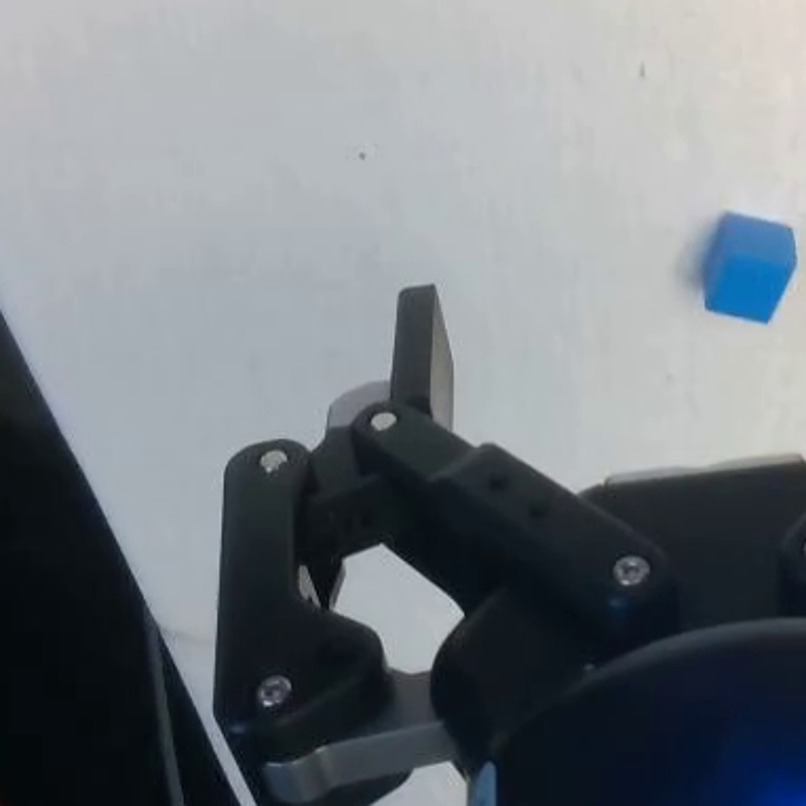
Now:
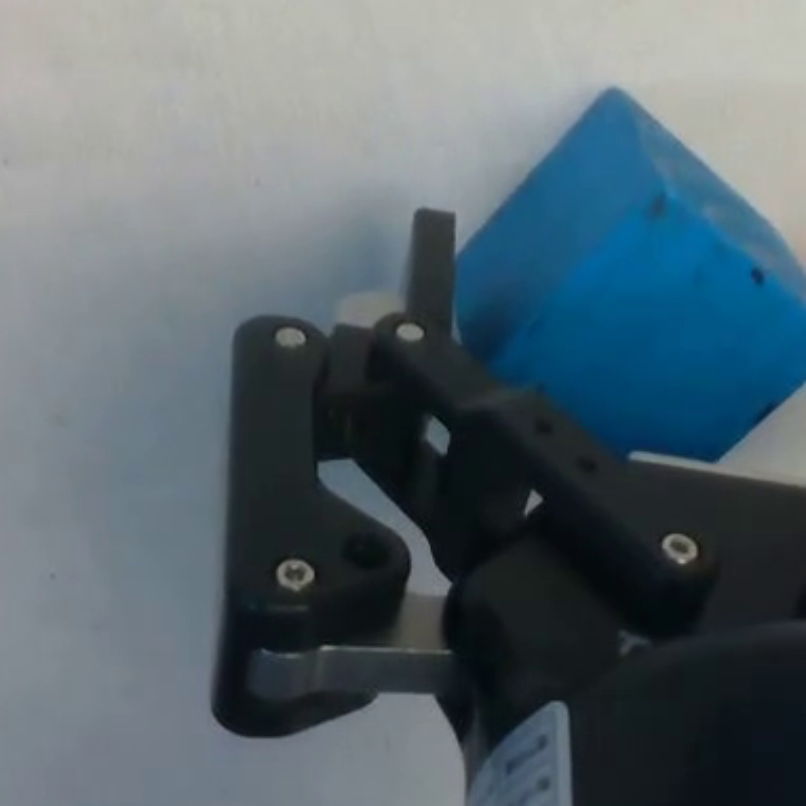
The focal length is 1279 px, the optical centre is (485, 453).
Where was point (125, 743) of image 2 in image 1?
[310, 61]
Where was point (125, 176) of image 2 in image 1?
out of view
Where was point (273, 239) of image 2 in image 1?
out of view
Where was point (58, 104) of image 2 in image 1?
out of view
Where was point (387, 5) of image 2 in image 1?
out of view
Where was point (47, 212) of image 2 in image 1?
out of view
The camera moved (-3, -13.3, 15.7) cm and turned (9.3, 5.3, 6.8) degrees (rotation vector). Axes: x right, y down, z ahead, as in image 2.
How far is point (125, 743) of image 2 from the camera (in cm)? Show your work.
Match in image 1: (310, 61)
Lens distortion: small
With the camera's turn undone = (310, 61) rotated by (-9.3, -5.3, -6.8) degrees = (163, 304)
Disparity in y = 304 - 743 = -439 px
Pixels from centre = 304 - 453 = -149 px
Depth = (focal length * move down - pixels from centre * move ahead) / disparity = (1279 * (-13.3) - (-149) * 15.7) / (-439) = (-17010.7 - (-2339.3)) / (-439) = -14671.4 / (-439) = 33.4 cm
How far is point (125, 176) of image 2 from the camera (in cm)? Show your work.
Match in image 1: out of view, so can't triangulate
Depth by eye ≈ 25.6 cm
